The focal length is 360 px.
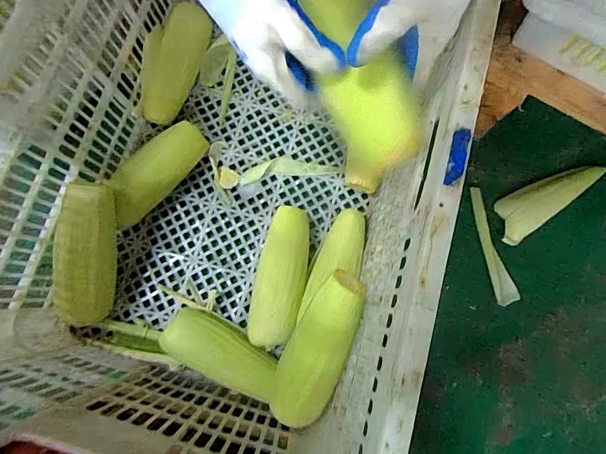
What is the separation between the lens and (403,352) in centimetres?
21.6

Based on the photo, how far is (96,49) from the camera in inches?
17.62

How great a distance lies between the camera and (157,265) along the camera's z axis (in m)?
0.54

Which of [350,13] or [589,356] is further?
[589,356]

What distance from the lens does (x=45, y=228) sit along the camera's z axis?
45.1 centimetres

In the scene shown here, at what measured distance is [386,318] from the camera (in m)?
0.29

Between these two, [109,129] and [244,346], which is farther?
[109,129]

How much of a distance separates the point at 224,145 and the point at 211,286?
0.725ft

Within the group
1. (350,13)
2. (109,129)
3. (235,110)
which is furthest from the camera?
(235,110)

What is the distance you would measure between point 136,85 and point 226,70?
0.462ft

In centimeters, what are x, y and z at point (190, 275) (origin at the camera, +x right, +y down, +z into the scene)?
(-16.6, 7.1, 53.6)

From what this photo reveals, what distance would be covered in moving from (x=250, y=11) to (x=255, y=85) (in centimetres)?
31.0

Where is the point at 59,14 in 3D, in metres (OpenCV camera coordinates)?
(-0.257, -0.225, 0.384)

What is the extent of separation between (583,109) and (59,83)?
614 mm

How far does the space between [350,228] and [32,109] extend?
0.39 meters

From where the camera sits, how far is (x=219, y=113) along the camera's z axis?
23.07 inches

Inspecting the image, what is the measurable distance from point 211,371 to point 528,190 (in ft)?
1.80

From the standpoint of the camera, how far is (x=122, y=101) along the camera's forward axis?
519 mm

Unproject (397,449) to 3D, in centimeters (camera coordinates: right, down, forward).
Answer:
(5.3, 12.5, 20.5)

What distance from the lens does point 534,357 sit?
54.8cm

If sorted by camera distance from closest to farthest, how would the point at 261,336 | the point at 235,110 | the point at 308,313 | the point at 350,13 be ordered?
the point at 350,13, the point at 308,313, the point at 261,336, the point at 235,110

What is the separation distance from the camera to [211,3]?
29.6 cm
